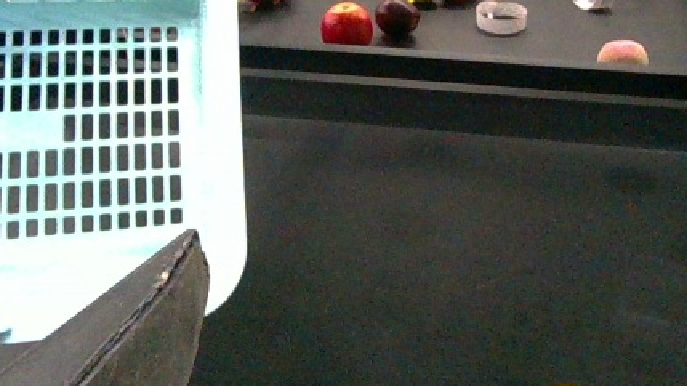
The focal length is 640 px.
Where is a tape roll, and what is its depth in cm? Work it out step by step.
Location: (498, 18)
Opposite edges: (476, 17), (526, 17)
Apparent span = 526 - 476 = 50 px
Physical span: about 9.2 cm
Distance = focal length * physical span / apparent span = 640 * 9.2 / 50 = 117.8 cm
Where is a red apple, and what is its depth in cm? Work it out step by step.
Location: (348, 21)
Opposite edges: (322, 23), (372, 23)
Apparent span = 372 - 322 = 50 px
Physical span: about 8.7 cm
Distance = focal length * physical span / apparent span = 640 * 8.7 / 50 = 111.4 cm
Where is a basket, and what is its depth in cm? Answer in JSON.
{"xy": [64, 69], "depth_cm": 50.5}
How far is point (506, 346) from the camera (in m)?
0.608
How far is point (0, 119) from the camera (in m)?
0.487
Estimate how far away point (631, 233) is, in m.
0.737
